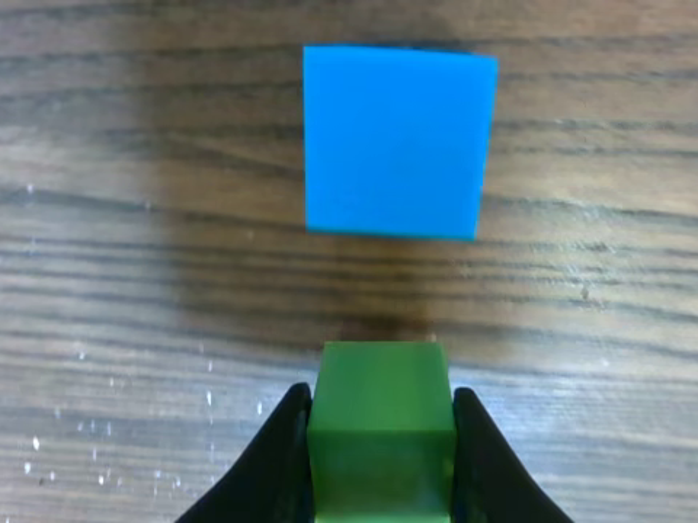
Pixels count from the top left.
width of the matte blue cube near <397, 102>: 26 mm
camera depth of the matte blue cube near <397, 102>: 67 mm
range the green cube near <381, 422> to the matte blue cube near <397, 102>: 51 mm
